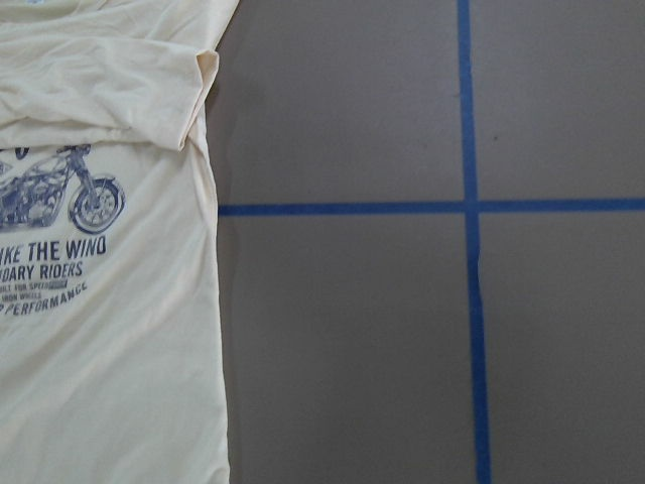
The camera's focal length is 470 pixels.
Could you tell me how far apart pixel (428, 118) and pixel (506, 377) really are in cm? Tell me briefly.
Roughly 20.6 cm.

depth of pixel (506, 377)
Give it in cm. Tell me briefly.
Around 32.3 cm.

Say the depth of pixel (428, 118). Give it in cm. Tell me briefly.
It's about 37.9 cm away.

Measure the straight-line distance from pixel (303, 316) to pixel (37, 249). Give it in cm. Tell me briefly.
Around 24.1 cm.

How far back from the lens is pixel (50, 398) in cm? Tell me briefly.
It's roughly 35.8 cm from the lens.

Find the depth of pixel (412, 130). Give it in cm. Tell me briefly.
37.9 cm or so.

